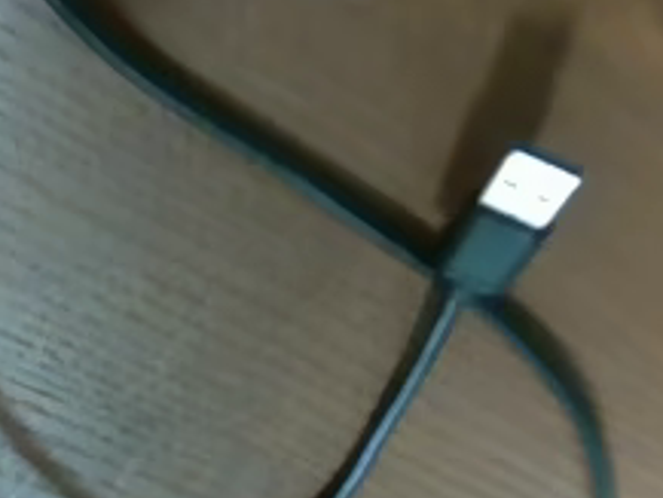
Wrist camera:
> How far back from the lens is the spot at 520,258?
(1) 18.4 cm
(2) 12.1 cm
1
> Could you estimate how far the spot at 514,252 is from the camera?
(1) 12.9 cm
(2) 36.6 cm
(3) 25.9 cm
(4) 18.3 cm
4
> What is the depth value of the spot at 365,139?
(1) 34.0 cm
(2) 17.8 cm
2
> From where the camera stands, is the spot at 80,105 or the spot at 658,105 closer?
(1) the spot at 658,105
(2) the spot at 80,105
2
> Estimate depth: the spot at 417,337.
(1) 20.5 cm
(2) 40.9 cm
1
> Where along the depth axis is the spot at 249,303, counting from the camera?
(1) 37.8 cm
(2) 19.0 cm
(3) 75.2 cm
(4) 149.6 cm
2
